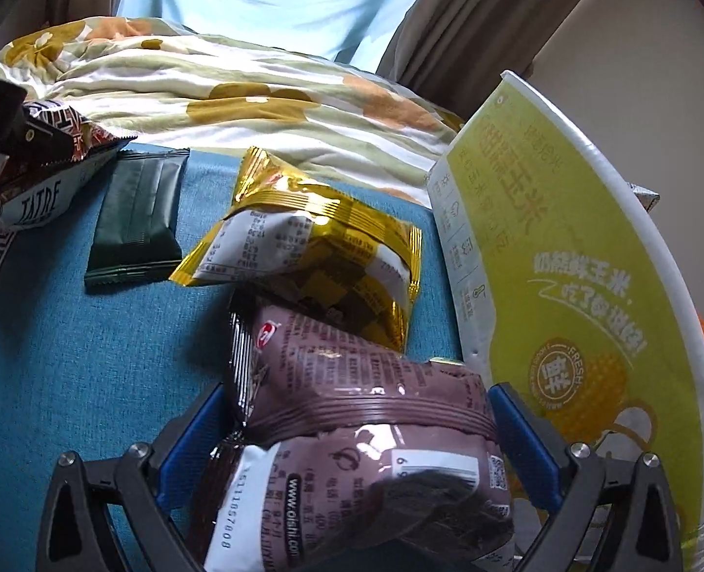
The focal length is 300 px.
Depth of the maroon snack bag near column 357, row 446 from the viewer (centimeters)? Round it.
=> It's about 6 centimeters away.
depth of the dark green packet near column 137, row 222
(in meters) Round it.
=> 0.12 meters, roughly.
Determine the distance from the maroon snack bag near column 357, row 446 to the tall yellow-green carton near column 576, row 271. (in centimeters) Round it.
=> Estimated: 10 centimeters.
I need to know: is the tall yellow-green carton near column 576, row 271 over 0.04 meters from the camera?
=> yes
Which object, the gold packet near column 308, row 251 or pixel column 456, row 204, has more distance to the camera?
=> Pixel column 456, row 204.
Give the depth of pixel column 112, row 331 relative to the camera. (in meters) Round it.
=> Close to 0.10 meters.
